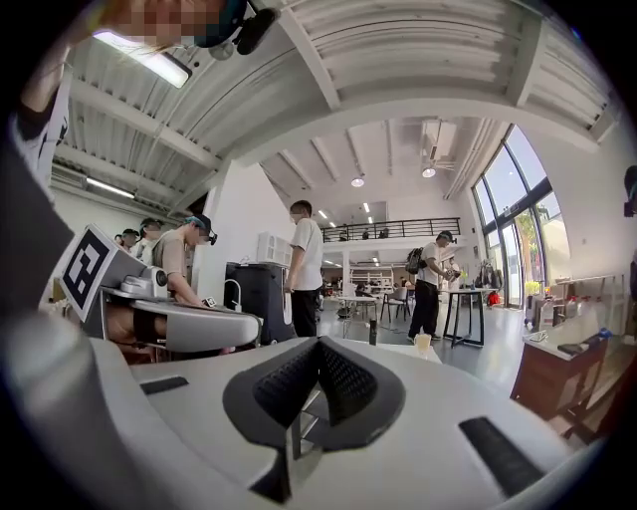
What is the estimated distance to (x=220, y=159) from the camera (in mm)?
1837

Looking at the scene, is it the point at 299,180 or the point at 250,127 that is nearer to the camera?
the point at 250,127

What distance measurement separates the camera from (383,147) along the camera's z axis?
486.4 centimetres

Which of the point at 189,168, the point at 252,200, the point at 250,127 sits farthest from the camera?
the point at 252,200

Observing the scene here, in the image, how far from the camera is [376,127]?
401.8 centimetres

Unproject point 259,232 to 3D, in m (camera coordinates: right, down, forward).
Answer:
(-1.348, -0.585, 3.264)

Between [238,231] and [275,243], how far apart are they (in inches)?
38.95

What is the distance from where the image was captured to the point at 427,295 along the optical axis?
1.78 meters

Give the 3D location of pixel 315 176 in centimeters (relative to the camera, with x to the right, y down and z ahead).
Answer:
(-18.2, -410.3, 702.7)

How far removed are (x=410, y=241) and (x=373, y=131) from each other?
4510 mm

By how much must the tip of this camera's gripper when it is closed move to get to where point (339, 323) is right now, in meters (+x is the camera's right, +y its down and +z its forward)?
(0.465, 1.347, 2.975)

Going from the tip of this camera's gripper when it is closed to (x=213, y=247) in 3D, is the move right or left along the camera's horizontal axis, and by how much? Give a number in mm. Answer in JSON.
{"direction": "left", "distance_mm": 1180}

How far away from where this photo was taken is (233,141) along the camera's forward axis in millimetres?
1588

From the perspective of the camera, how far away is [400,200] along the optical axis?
6.38 m

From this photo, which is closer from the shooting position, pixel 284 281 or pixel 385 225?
pixel 284 281

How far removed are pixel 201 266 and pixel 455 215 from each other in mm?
8580

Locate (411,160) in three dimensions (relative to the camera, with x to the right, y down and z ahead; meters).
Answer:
(3.931, -4.126, 5.121)

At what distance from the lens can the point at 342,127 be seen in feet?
4.05

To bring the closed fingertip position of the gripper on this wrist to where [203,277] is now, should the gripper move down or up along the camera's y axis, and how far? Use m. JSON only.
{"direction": "down", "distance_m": 0.154}

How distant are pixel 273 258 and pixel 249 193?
1.53 metres

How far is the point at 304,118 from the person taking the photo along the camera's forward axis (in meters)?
1.23

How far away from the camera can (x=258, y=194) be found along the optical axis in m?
3.19

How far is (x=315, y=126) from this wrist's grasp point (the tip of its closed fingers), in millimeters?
1798

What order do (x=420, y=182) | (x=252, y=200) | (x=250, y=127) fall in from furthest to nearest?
(x=420, y=182), (x=252, y=200), (x=250, y=127)

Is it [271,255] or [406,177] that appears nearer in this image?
[271,255]

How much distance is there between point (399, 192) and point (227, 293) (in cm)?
773.6

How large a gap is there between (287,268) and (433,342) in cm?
240.2
